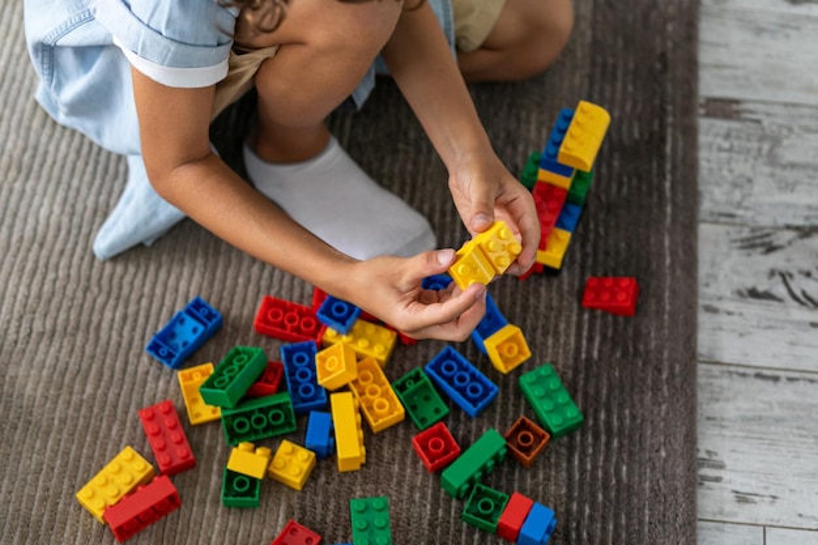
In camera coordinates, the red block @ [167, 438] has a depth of one hundred seventeen centimetres.
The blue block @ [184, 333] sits one hundred twenty-two centimetres from the camera.
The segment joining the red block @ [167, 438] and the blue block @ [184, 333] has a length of ten centimetres.
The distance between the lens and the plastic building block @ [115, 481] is one hundred fifteen centimetres.
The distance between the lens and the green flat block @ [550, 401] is one hundred nineteen centimetres.
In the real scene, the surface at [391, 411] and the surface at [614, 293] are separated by twenty-three centimetres, point to point.
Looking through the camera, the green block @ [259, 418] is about one hundred eighteen centimetres away.
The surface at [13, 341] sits one hundred twenty-two centimetres from the camera.
